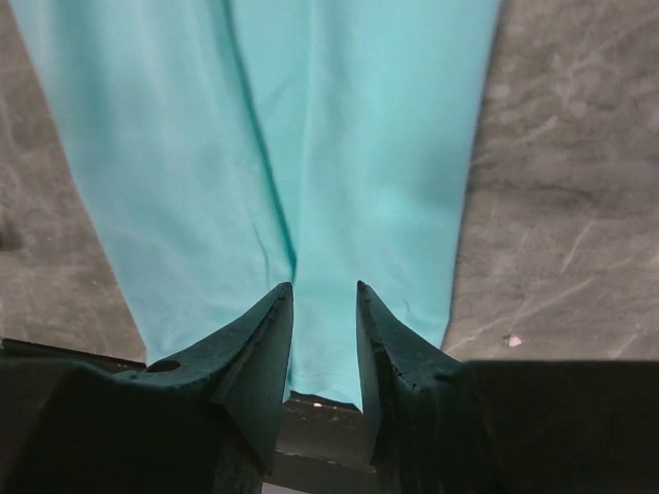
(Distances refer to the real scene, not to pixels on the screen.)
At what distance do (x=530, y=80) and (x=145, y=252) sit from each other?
24.2 cm

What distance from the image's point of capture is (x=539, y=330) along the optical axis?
21.5 cm

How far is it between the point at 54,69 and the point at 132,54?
0.185 feet

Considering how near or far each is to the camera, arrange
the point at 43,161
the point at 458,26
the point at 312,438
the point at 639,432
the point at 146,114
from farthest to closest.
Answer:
1. the point at 312,438
2. the point at 43,161
3. the point at 146,114
4. the point at 458,26
5. the point at 639,432

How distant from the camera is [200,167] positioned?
0.225 meters

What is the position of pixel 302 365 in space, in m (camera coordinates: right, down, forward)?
(-0.023, 0.077, 0.258)

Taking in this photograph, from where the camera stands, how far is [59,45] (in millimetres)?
216

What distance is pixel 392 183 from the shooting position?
0.200m

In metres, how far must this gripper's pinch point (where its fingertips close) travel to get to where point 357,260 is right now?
0.080

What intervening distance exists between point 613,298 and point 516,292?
0.144ft

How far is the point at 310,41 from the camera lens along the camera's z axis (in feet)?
0.580

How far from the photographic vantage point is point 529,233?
0.630 feet

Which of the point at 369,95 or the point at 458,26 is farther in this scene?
the point at 369,95

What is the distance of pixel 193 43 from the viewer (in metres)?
0.192

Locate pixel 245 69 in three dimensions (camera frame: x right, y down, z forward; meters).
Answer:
(-0.044, -0.084, 0.193)

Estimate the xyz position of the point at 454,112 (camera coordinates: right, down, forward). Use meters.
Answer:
(0.051, -0.058, 0.175)

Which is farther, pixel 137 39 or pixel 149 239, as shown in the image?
pixel 149 239

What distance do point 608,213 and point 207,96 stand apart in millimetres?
196

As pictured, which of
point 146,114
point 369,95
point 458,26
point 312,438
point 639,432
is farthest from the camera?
point 312,438

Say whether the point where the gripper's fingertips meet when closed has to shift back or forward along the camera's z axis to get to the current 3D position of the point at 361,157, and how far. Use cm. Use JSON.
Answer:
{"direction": "forward", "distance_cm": 4.9}

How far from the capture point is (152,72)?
20.8 centimetres

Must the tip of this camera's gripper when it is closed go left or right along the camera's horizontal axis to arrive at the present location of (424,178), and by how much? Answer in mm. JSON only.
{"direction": "right", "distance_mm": 47}

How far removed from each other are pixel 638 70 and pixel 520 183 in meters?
0.058

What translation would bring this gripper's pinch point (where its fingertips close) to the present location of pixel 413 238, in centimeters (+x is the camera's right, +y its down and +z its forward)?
(4.5, -2.2, 6.1)

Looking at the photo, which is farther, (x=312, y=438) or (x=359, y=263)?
(x=312, y=438)

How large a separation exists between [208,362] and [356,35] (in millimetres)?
148

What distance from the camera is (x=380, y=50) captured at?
172mm
